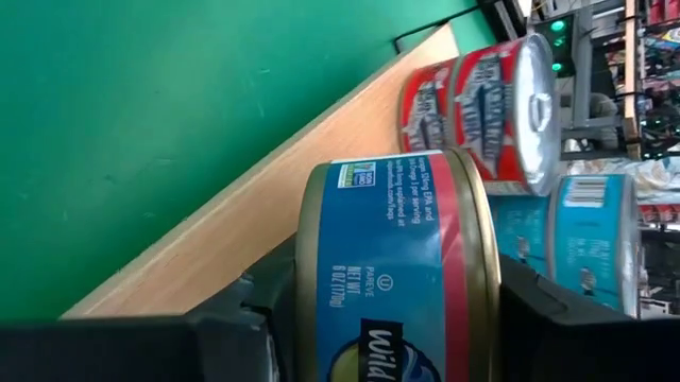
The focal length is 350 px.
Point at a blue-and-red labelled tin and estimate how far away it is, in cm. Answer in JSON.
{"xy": [397, 255], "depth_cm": 7.4}
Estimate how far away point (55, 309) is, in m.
0.120
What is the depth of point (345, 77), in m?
0.234
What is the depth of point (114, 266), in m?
0.133
